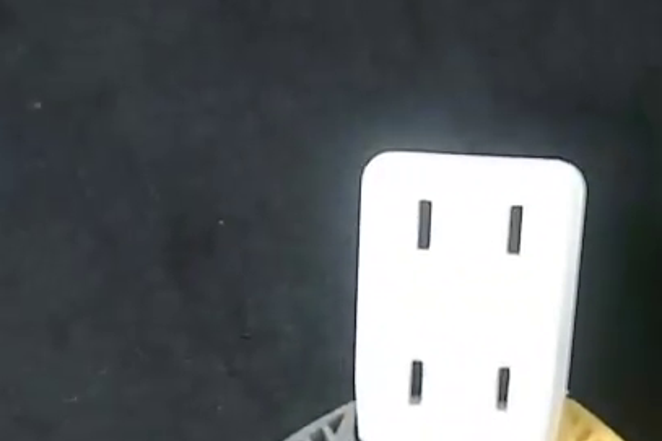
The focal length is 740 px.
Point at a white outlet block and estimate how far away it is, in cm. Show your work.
Pixel: (469, 323)
Endpoints: (357, 321), (572, 335)
Span in pixels = √((572 − 357)² + (335 − 321)²) = 215 px
Actual span ≈ 3.0 cm
Distance = focal length × actual span / span in pixels = 740 × 3.0 / 215 = 10.3 cm
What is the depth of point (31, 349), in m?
0.159
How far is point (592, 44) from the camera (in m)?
0.130
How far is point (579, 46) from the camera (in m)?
0.130
